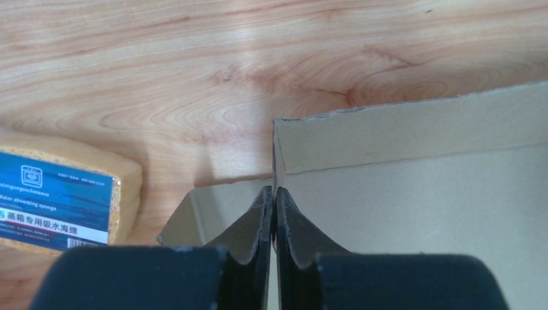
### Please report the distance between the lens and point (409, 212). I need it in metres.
Looks like 0.201 metres.

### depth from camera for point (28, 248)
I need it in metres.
It's roughly 0.192 metres from the lens.

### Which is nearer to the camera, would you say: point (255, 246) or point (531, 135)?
Point (255, 246), it seems.

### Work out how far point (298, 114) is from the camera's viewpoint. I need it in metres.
Somewhere near 0.190 metres.

